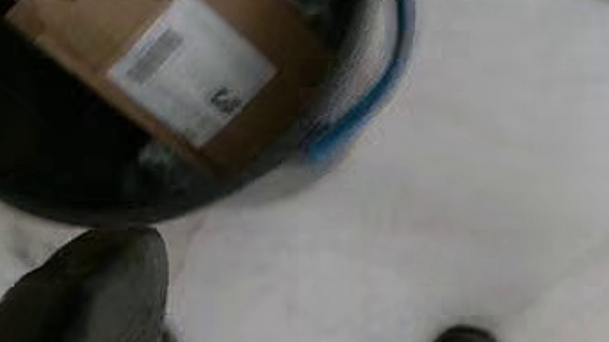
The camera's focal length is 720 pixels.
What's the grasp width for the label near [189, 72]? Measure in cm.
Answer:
Best guess: 9.4 centimeters.
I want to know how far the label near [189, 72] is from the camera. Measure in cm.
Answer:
Somewhere near 53.8 centimeters.
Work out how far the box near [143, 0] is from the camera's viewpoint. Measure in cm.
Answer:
About 50.6 centimeters.
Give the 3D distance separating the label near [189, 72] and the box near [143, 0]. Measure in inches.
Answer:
~2.4 inches
